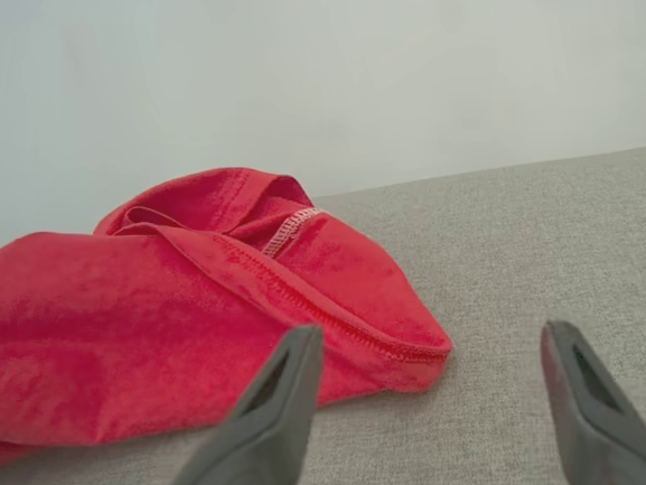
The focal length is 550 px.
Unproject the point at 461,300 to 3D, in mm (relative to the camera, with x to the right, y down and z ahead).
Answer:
(67, 28, 262)

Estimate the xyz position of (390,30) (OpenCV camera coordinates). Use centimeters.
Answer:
(7.0, -21.0, 58.3)

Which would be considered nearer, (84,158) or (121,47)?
(121,47)

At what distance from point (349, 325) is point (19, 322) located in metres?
0.128

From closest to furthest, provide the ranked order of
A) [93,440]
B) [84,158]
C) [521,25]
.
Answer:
[93,440]
[521,25]
[84,158]

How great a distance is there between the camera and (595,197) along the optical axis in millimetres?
325

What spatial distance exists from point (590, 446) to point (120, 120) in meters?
0.692

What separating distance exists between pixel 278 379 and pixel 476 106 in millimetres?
547

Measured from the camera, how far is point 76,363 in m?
0.238

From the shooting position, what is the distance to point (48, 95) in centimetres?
70.4

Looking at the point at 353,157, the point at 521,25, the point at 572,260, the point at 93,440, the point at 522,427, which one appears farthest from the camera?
the point at 353,157

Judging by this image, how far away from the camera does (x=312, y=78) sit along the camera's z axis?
2.042 ft

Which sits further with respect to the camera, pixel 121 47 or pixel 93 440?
pixel 121 47

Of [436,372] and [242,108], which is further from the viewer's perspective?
[242,108]

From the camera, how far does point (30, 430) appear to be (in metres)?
0.224

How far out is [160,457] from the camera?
0.234 m

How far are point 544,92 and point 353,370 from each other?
18.22 inches

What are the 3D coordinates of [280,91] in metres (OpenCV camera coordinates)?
(-0.040, -0.158, 0.636)

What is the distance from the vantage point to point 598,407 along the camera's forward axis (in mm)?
78

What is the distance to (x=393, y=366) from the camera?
0.677ft

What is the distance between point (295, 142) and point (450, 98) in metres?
0.180

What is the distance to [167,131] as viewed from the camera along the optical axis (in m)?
0.687

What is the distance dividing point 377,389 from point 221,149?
0.513 metres
